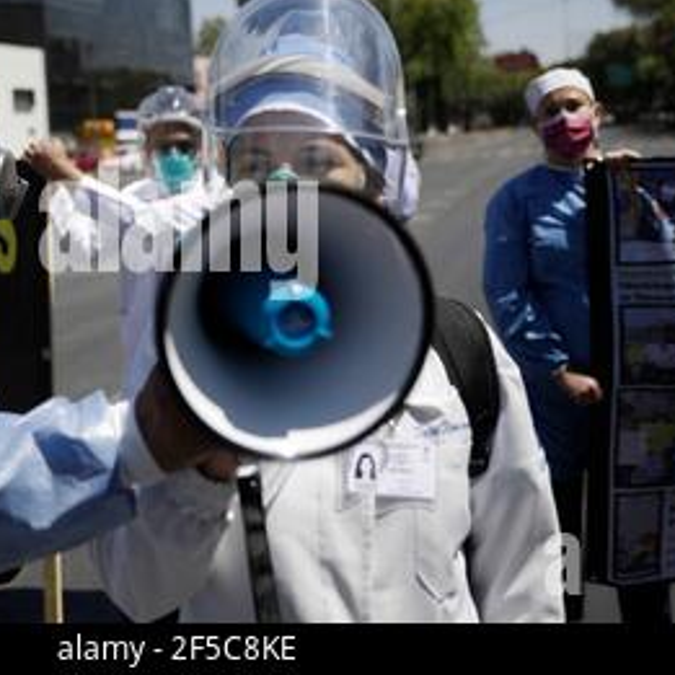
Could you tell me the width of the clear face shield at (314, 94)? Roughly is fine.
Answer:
It measures about 0.2 m.
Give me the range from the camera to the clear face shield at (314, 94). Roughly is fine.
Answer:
Roughly 1.7 m from the viewpoint.
